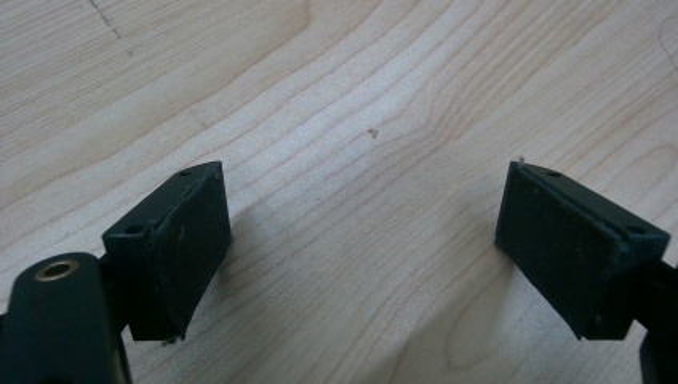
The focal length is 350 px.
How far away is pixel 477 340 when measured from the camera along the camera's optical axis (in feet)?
0.31

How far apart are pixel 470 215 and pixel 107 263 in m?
0.10

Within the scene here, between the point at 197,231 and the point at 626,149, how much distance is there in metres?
0.14

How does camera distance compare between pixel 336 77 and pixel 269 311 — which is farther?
pixel 336 77

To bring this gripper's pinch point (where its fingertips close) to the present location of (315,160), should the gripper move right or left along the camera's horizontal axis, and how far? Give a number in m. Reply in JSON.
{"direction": "left", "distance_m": 0.018}

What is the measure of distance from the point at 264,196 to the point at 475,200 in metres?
0.07

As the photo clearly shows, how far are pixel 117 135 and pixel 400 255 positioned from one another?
10.7cm

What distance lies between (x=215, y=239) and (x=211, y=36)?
9.8cm

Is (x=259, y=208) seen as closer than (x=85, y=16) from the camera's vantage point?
Yes

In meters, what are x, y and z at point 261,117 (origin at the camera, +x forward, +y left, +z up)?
(0.125, 0.028, 0.027)

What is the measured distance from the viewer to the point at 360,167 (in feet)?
0.38

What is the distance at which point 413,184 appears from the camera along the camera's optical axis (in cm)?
11.4

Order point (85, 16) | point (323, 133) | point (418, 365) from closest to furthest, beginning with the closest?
point (418, 365), point (323, 133), point (85, 16)

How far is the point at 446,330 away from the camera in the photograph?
96mm

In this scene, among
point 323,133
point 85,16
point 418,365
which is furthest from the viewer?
point 85,16

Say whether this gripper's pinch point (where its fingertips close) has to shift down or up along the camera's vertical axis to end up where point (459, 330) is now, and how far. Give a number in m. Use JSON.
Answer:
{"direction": "down", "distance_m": 0.037}

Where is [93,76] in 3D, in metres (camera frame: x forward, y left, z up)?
(0.134, 0.095, 0.045)

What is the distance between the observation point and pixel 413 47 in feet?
0.45

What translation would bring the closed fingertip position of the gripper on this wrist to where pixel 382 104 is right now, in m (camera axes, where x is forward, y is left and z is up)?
(0.015, -0.006, 0.034)

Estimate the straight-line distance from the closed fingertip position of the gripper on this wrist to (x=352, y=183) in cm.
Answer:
0.8

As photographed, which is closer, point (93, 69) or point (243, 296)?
point (243, 296)

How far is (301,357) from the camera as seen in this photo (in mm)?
94

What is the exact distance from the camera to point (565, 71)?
133 millimetres

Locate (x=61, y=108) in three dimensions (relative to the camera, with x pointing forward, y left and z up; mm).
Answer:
(128, 103, 31)

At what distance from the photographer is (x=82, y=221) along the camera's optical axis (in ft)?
0.36

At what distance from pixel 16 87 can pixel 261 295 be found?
0.414 ft

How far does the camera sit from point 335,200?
112 mm
